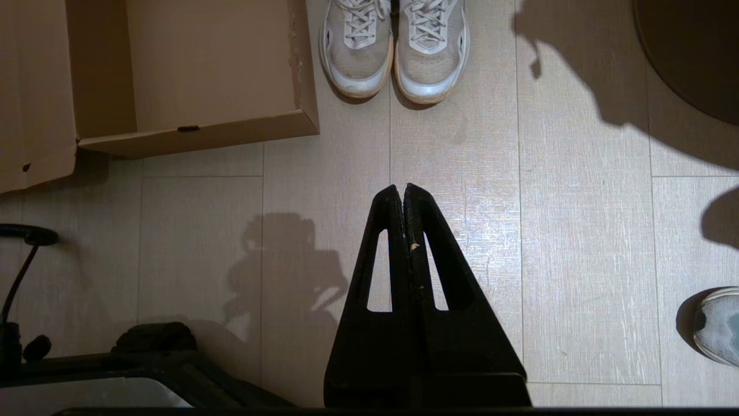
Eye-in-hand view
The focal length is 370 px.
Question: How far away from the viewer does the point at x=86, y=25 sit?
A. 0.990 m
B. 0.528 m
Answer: B

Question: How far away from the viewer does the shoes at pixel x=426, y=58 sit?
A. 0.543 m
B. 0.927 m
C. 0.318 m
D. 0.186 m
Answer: A

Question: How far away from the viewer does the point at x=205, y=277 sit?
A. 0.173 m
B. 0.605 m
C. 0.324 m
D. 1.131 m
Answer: B

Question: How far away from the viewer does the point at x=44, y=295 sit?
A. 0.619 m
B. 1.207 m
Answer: A

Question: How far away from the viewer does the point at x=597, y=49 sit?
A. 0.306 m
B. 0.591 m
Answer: B

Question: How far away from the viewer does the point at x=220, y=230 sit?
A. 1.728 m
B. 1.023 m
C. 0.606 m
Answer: C

